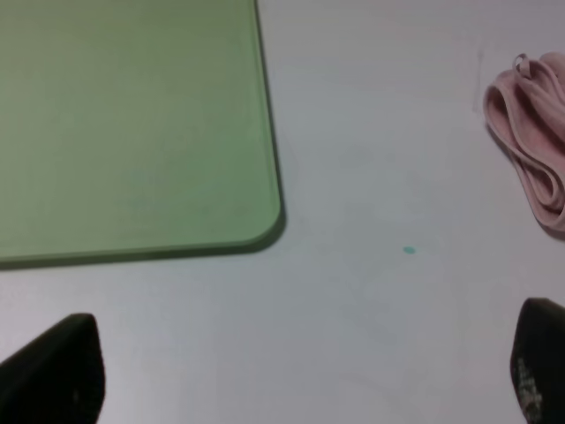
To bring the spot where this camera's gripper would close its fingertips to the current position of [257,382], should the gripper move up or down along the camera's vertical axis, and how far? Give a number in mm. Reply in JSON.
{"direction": "down", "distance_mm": 81}

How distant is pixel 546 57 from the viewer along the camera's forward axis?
1.524ft

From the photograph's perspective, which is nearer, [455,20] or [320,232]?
[320,232]

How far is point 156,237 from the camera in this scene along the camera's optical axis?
1.353 feet

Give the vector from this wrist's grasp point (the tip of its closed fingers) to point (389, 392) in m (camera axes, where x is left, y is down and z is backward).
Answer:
(-0.065, 0.088, -0.236)

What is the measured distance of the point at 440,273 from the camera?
0.413 m

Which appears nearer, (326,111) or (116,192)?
(116,192)

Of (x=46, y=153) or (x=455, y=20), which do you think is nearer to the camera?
(x=46, y=153)

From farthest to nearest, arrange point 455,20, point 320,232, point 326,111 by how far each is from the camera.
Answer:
1. point 455,20
2. point 326,111
3. point 320,232

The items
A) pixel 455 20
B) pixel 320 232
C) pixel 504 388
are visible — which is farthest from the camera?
pixel 455 20

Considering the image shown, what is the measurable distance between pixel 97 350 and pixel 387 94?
447 millimetres

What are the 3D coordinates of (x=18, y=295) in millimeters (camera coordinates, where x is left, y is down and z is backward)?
(190, 56, -384)

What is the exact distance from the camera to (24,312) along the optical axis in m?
0.378

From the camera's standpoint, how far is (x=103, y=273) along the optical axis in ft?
1.305

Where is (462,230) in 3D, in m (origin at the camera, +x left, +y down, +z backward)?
(-0.142, 0.011, -0.436)

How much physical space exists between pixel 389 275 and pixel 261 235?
10.3cm

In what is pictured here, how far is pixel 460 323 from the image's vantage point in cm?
39.0

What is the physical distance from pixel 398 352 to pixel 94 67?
37.7 cm

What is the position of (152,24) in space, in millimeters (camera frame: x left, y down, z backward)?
(138, -197, -554)

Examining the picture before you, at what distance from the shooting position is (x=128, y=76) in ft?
1.668

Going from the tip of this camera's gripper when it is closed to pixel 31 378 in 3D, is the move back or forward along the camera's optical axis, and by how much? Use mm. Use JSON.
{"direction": "back", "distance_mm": 27}

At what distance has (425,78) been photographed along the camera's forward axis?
1.766ft

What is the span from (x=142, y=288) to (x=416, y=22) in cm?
41.0

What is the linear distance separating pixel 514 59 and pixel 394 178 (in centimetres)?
21.3

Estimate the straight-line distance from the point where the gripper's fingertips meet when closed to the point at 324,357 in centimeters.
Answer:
25.7

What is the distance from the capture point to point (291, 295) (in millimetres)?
395

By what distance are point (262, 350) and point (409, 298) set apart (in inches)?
4.56
